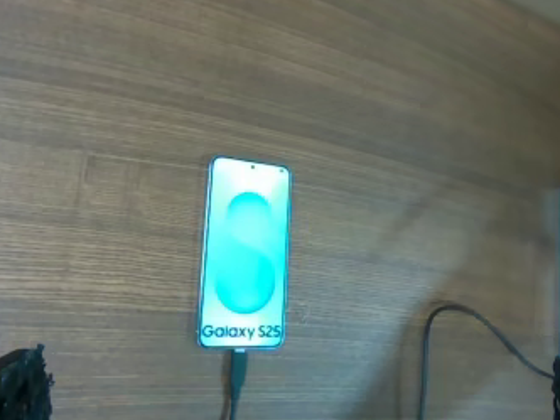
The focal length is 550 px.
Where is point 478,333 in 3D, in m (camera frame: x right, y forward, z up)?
(0.202, 0.549, -0.125)

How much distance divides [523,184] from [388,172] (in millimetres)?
199

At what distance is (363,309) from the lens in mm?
488

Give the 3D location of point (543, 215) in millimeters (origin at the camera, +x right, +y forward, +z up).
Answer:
(309, 621, -6)

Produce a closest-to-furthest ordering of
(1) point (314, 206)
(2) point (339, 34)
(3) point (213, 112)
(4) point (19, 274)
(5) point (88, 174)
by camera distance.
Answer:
1. (4) point (19, 274)
2. (5) point (88, 174)
3. (3) point (213, 112)
4. (1) point (314, 206)
5. (2) point (339, 34)

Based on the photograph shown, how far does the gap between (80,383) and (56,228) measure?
0.105m

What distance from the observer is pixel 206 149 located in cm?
43.6

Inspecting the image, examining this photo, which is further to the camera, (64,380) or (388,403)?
(388,403)

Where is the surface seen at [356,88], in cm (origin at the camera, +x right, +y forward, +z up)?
(7.4, 51.4, 11.6)

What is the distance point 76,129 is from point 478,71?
43.1 cm

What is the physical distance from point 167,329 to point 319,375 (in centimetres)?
13.6

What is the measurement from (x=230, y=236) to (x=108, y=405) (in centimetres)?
14.4

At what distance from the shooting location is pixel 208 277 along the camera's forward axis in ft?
1.376

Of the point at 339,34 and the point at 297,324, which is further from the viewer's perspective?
the point at 339,34

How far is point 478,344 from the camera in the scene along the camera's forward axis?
54.7 centimetres

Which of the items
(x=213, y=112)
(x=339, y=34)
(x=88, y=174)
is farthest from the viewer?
(x=339, y=34)

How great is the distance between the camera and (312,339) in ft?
1.510

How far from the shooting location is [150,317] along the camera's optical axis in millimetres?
402

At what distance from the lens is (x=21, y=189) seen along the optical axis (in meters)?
0.372

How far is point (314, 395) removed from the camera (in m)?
0.455

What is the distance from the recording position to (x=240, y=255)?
1.414 ft

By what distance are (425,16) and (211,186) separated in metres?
0.315

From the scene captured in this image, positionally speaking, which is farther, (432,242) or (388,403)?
(432,242)
